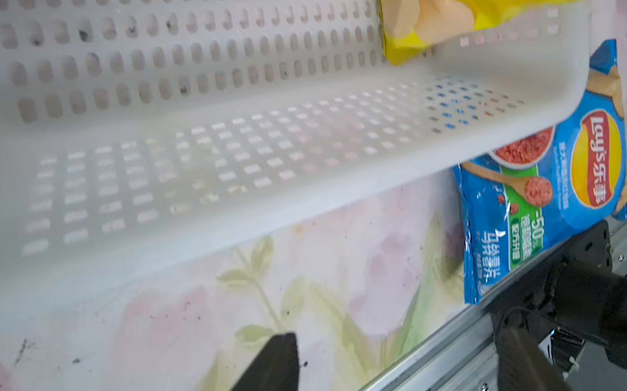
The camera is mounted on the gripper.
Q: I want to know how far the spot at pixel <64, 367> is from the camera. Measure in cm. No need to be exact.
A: about 25 centimeters
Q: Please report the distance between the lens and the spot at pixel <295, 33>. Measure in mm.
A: about 255 millimeters
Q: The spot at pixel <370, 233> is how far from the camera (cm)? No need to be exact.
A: about 32 centimeters
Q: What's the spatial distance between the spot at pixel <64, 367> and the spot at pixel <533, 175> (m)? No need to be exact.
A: about 0.30 meters
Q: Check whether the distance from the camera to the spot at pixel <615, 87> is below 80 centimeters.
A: yes
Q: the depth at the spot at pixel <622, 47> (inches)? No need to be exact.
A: about 16 inches
